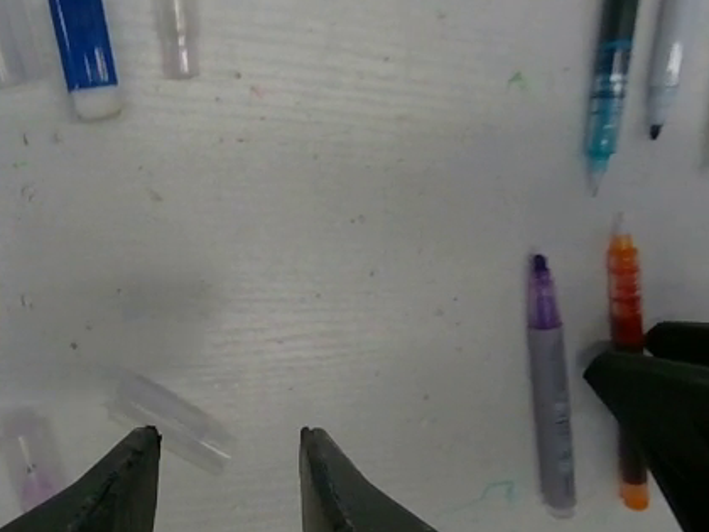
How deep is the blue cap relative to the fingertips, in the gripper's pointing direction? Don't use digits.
three inches
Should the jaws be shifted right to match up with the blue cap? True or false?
false
